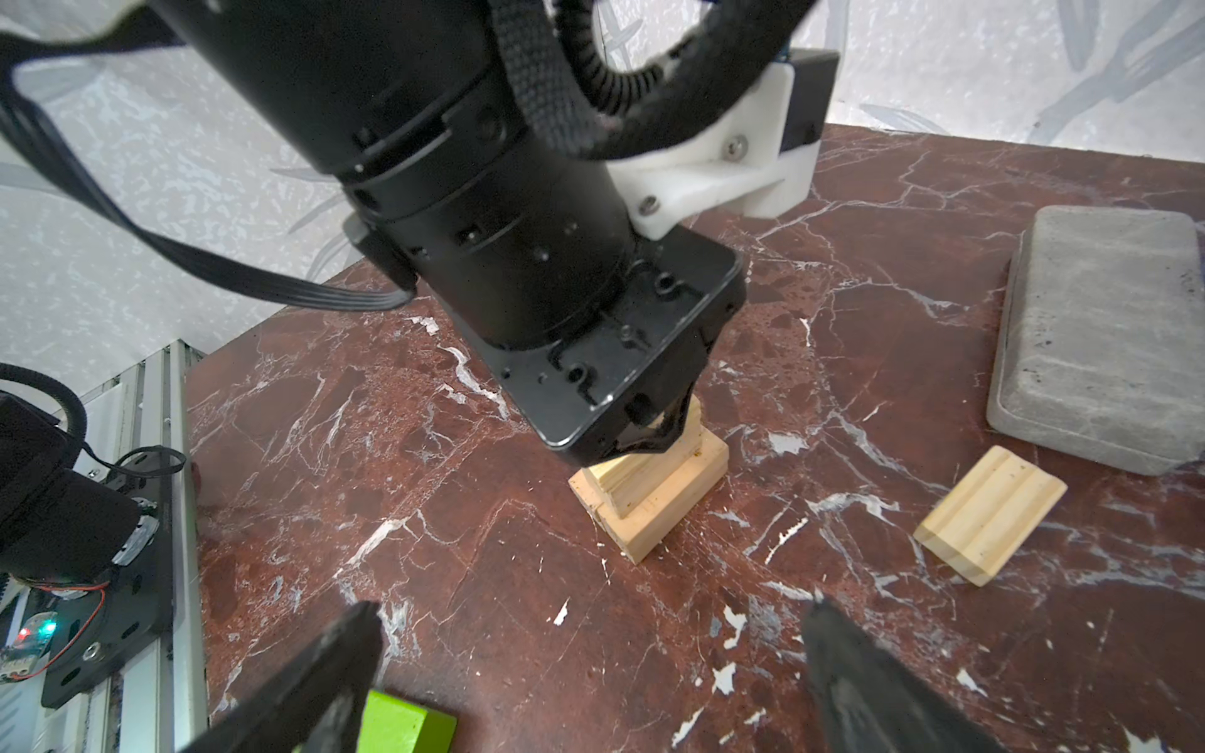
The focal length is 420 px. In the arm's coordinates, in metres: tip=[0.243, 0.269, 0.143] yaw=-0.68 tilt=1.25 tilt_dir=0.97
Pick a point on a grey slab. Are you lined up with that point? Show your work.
Grey slab: at (1073, 299)
Going straight down, the gripper lands at: (658, 719)
Error right in the picture: about 0.247 m
Error up in the picture: about 0.154 m
Picture right, in the arm's axes = (cos(yaw), sin(yaw)) = (cos(-0.68), sin(-0.68)) = (0.778, -0.629)
Picture up, in the arm's axes = (-sin(yaw), cos(yaw)) = (0.629, 0.778)
Move = error right * picture right + error up * picture up = 0.247 * (0.778, -0.629) + 0.154 * (0.629, 0.778) = (0.289, -0.036) m
New position = tip + move = (0.243, 0.269) + (0.289, -0.036) = (0.532, 0.233) m
Distance to move = sqrt(0.289^2 + (-0.036)^2) = 0.291 m
Lined up (within 0.02 m)? 0.291 >= 0.02, so no
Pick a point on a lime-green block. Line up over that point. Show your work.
Lime-green block: at (399, 728)
Going straight down, the gripper lands at: (658, 719)
Error right in the picture: about -0.110 m
Error up in the picture: about -0.002 m
Picture right, in the arm's axes = (cos(yaw), sin(yaw)) = (cos(-0.68), sin(-0.68)) = (0.778, -0.629)
Picture up, in the arm's axes = (-sin(yaw), cos(yaw)) = (0.629, 0.778)
Move = error right * picture right + error up * picture up = -0.110 * (0.778, -0.629) + (-0.002) * (0.629, 0.778) = (-0.087, 0.068) m
New position = tip + move = (0.243, 0.269) + (-0.087, 0.068) = (0.156, 0.337) m
Distance to move = sqrt((-0.087)^2 + 0.068^2) = 0.110 m
Lined up to begin with (within 0.02 m)? 0.110 >= 0.02, so no
